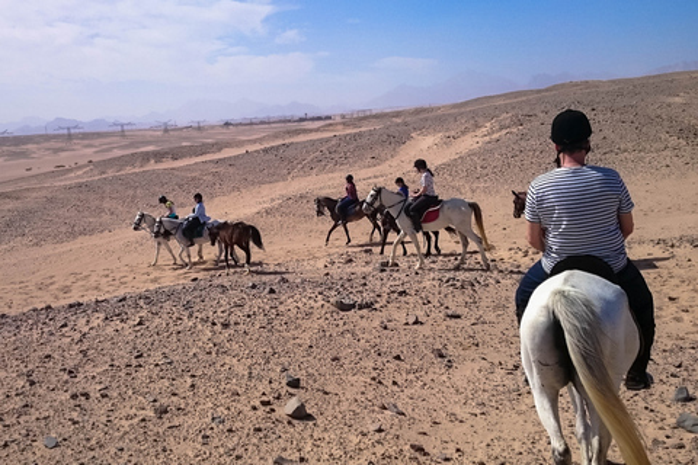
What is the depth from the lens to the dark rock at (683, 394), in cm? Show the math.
Edges: (673, 398), (695, 398)
True span parallel to the image plane ≈ 22.2 cm
Span in the image = 695 − 673 = 22 px
Focal length ≈ 580 px
Distance = focal length × true span ÷ span in the image = 580 × 22.2 ÷ 22 = 585.3 cm
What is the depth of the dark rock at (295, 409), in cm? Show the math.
Edges: (283, 410), (306, 410)
True span parallel to the image plane ≈ 23.1 cm
Span in the image = 306 − 283 = 23 px
Distance = focal length × true span ÷ span in the image = 580 × 23.1 ÷ 23 = 582.5 cm
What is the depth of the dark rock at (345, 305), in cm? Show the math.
Edges: (333, 303), (356, 307)
True span parallel to the image plane ≈ 36.5 cm
Span in the image = √((356 − 333)² + (307 − 303)²) = 23 px
Distance = focal length × true span ÷ span in the image = 580 × 36.5 ÷ 23 = 920.4 cm
